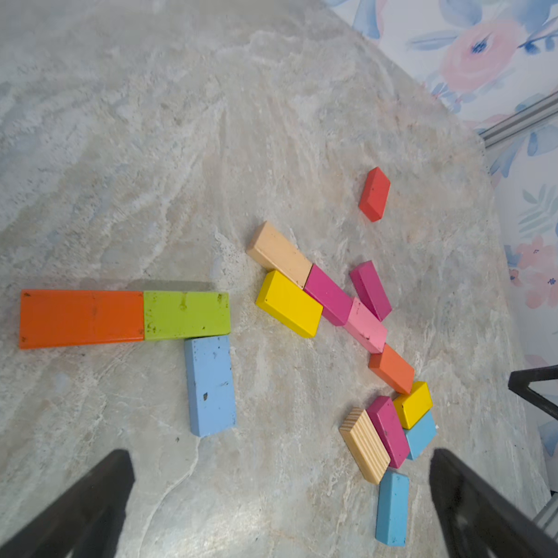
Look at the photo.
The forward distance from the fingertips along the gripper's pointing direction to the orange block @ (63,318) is 8.0 centimetres.
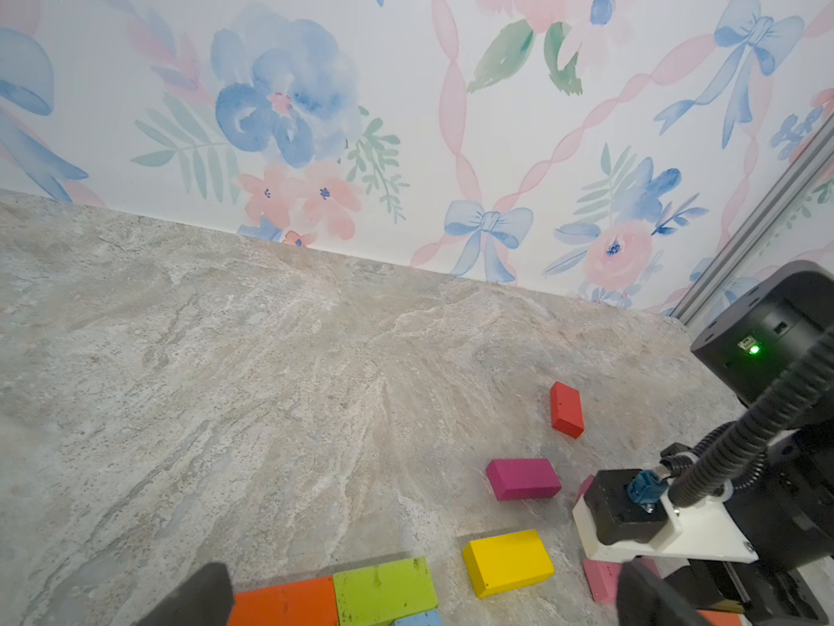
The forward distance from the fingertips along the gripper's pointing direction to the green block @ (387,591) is 8.6 centimetres.
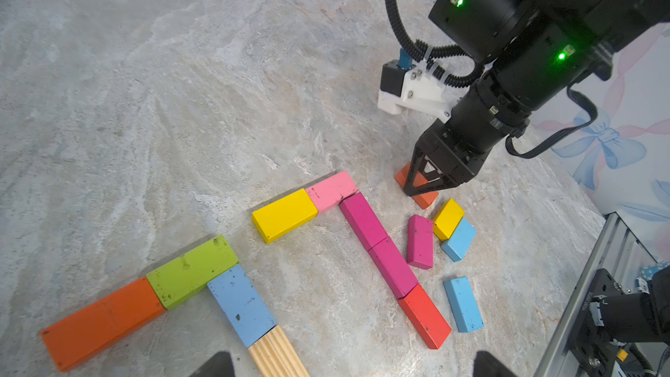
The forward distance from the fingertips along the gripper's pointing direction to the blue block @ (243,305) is 9.1 centimetres.
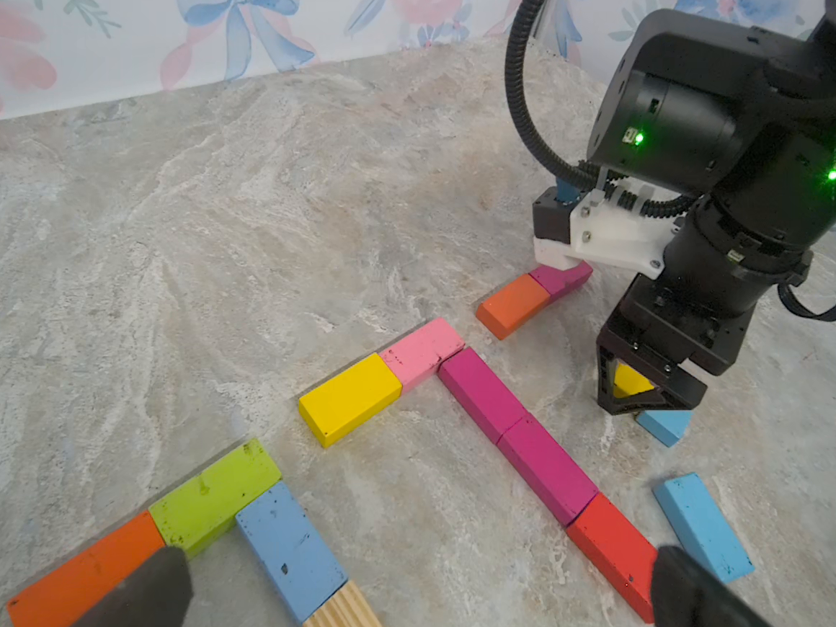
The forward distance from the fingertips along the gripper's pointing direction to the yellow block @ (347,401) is 18.0 centimetres.
